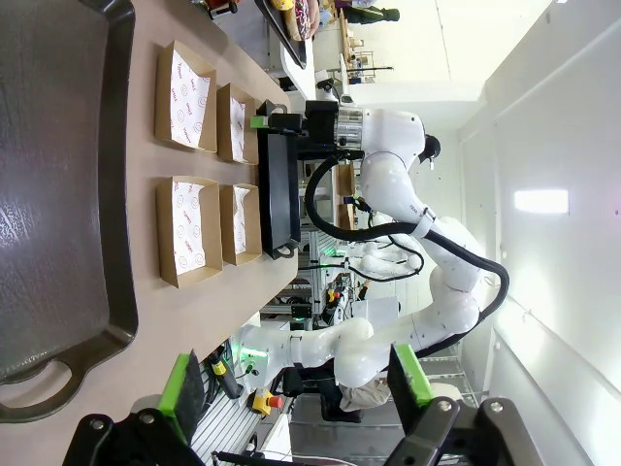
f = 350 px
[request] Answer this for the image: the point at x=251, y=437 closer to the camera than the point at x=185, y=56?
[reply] Nope
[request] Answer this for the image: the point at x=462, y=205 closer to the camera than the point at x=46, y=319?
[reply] Nope
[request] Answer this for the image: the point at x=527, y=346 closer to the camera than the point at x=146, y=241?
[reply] Nope
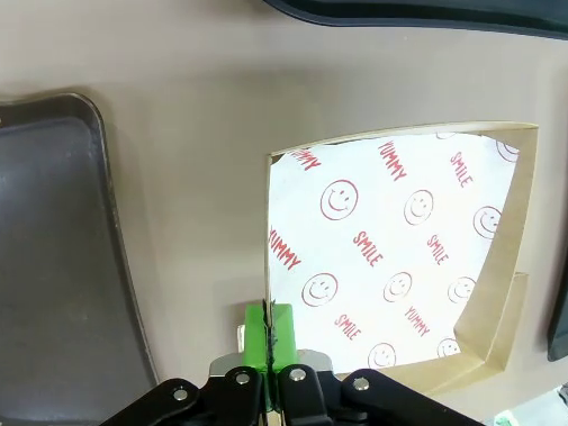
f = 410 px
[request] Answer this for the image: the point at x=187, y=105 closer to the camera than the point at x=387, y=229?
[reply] Nope
